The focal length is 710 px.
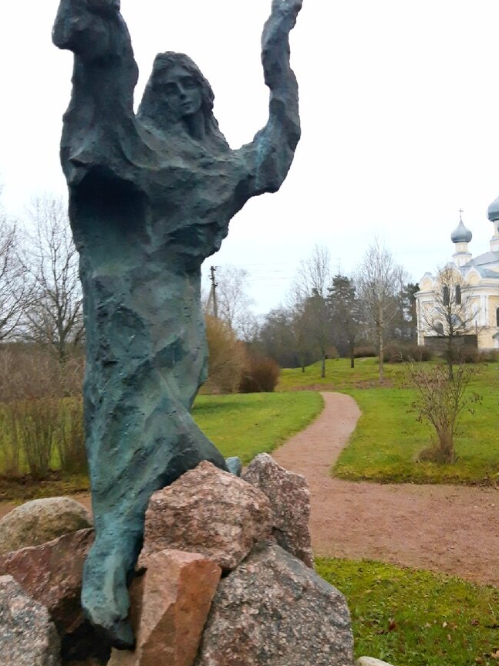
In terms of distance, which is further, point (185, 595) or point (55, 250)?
point (55, 250)

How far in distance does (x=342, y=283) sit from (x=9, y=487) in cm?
4196

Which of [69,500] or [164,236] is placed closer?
[164,236]

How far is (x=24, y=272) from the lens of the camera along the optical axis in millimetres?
26172

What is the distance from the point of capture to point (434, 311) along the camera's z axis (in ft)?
154

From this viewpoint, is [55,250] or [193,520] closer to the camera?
[193,520]

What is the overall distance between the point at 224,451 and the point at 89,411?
10.0 meters

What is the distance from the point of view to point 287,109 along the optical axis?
4.83 meters

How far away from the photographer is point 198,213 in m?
4.36

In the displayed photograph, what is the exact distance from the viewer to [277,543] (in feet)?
13.2

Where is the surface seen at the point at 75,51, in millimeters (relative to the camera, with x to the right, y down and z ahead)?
(-851, -1383, 3471)

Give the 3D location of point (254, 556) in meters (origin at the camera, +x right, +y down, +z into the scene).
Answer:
(0.03, 1.15, 3.67)

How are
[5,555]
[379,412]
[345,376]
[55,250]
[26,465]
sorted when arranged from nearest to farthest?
[5,555] → [26,465] → [379,412] → [55,250] → [345,376]

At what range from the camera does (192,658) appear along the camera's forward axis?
3.25 meters

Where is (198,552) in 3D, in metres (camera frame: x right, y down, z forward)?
(-0.25, 1.08, 3.54)

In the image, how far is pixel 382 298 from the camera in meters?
35.3

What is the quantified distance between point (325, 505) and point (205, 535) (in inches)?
268

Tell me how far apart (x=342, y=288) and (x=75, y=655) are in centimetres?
4927

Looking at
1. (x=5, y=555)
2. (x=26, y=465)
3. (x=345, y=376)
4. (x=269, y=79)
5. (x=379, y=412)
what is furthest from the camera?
(x=345, y=376)

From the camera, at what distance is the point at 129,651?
3.31m

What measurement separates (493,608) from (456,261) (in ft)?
182

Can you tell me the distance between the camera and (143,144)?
4.06 meters

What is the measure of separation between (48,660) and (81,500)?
27.2 feet
